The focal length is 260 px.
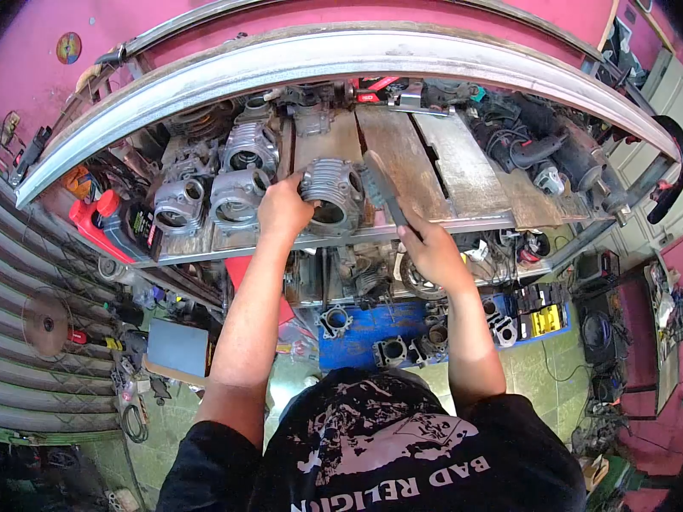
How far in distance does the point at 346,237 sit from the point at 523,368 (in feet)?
5.21

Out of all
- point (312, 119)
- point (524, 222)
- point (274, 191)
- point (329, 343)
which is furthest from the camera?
point (329, 343)

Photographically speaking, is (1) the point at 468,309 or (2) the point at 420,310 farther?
(2) the point at 420,310

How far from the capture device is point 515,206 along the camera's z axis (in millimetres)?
526

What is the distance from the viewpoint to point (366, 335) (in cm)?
98.9

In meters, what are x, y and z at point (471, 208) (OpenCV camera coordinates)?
(0.292, -0.108, 0.534)

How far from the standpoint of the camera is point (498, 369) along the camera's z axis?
34.0 centimetres

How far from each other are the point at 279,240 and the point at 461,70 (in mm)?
319

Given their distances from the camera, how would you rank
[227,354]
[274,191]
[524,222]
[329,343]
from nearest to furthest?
[227,354] → [274,191] → [524,222] → [329,343]

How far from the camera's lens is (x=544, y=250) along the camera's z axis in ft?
3.15

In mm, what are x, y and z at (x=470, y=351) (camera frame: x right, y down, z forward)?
(191, 141, 338)

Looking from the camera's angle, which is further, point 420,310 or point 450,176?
point 420,310

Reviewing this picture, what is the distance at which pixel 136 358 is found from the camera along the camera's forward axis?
1.36m

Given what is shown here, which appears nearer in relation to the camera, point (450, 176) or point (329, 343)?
point (450, 176)

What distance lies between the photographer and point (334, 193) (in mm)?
441

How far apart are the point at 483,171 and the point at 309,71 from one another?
553 millimetres

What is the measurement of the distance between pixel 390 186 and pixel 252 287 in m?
0.28

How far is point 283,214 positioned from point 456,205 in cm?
37.9

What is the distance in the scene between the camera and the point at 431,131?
64.9 centimetres

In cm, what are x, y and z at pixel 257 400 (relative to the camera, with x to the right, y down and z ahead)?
(-12.0, 20.7, 32.2)

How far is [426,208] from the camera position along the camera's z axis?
53.7 centimetres

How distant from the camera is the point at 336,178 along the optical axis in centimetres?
44.3

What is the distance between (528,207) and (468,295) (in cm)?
38.0
